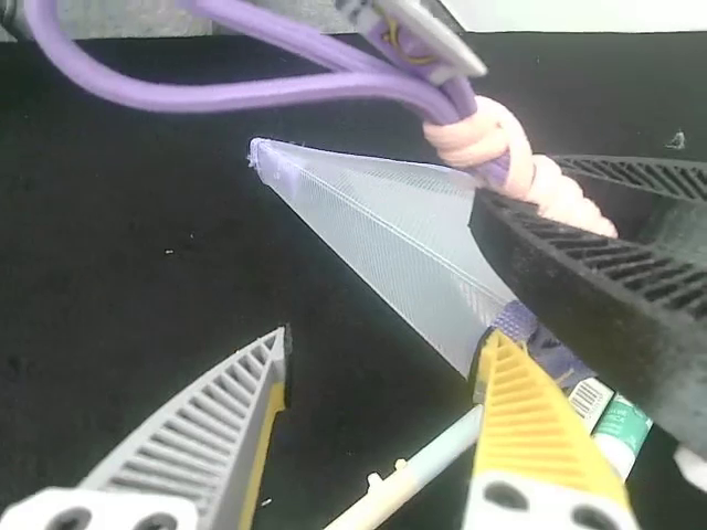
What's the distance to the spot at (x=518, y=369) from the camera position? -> Approximately 0.112 m.
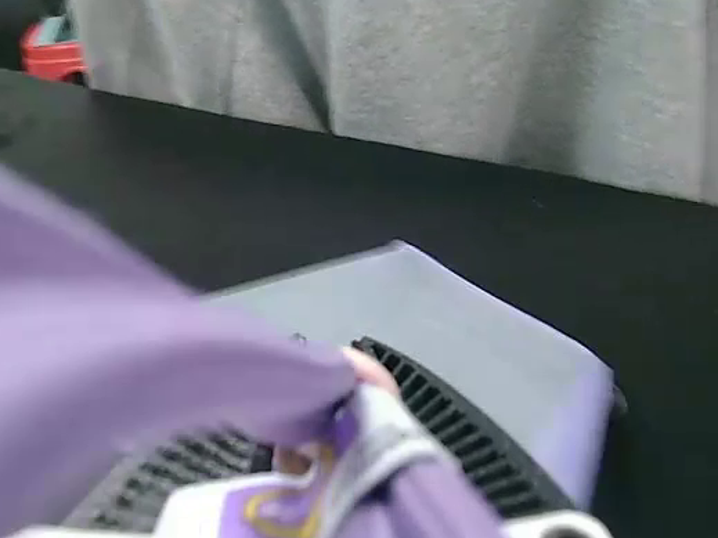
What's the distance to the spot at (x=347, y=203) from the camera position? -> Approximately 0.398 m.
